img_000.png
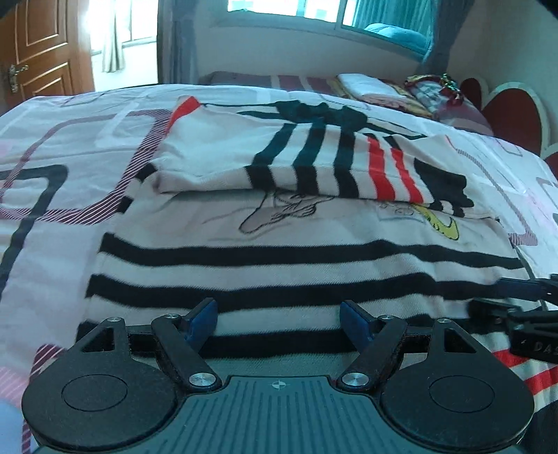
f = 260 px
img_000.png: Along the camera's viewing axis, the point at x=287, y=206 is 22.1 cm out.
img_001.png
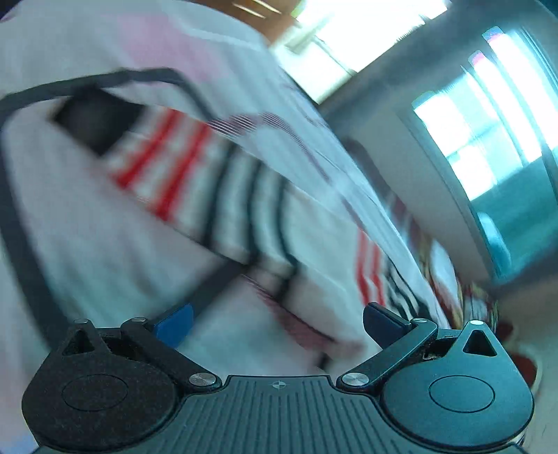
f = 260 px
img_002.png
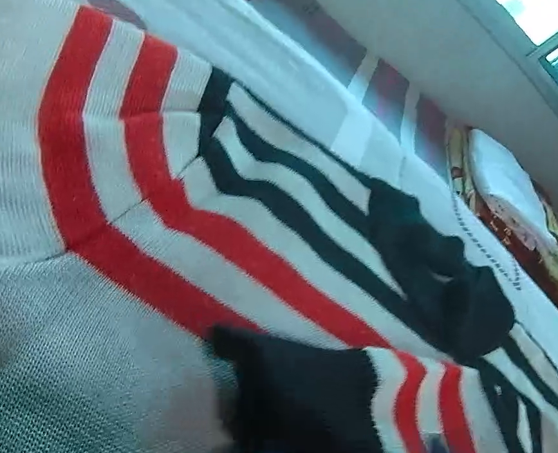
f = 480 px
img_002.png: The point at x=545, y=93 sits 163.5 cm from the camera.
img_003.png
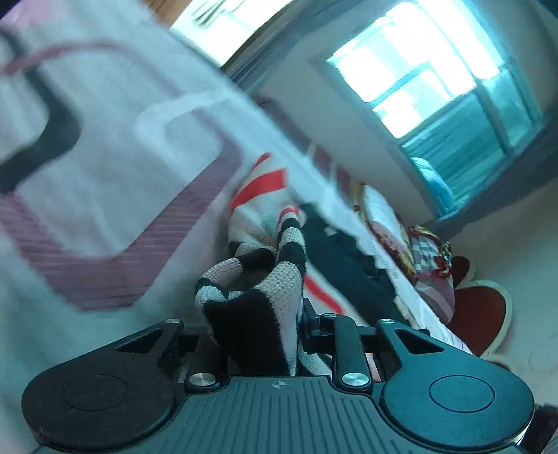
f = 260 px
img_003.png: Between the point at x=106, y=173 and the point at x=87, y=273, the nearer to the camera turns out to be the point at x=87, y=273.
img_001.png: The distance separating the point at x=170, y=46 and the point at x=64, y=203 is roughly 24.3 cm.
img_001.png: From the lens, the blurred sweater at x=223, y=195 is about 21.8 cm away.
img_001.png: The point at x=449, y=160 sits 158.9 cm from the camera.
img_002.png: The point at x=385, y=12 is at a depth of 158.7 cm.
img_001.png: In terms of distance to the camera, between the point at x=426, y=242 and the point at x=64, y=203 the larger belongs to the point at x=426, y=242.
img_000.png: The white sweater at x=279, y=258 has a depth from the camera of 18.5 cm.
